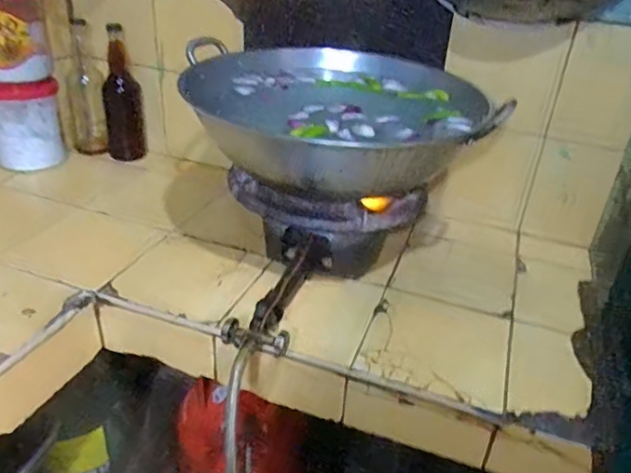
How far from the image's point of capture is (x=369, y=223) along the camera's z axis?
0.75 m

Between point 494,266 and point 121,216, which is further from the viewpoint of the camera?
point 121,216

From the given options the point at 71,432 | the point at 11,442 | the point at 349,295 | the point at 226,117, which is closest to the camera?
the point at 226,117

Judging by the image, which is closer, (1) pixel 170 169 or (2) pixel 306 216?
(2) pixel 306 216

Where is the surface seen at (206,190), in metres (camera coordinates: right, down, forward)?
(-0.216, -0.092, 1.082)

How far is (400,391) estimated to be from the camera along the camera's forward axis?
693mm

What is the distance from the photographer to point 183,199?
1.05 meters

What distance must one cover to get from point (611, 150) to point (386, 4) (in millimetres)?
474

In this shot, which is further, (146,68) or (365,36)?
(146,68)

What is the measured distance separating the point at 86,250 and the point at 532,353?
0.80 m

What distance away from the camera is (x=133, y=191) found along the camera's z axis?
1107 millimetres

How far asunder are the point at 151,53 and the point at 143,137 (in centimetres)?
19.9

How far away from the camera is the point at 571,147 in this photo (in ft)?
3.08

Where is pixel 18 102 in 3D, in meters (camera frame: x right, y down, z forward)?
(-0.575, -0.259, 1.071)

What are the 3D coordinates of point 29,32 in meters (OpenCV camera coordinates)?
(-0.533, -0.382, 1.030)

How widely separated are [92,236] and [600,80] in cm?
95.2

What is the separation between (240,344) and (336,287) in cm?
23.8

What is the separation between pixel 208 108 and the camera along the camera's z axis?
30.33 inches

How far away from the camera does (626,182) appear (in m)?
0.93

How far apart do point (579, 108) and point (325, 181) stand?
490mm

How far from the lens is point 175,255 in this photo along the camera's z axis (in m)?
0.92

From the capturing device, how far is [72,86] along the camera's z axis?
1.20 meters

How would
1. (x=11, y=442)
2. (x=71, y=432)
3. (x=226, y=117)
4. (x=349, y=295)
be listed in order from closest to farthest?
1. (x=226, y=117)
2. (x=349, y=295)
3. (x=11, y=442)
4. (x=71, y=432)
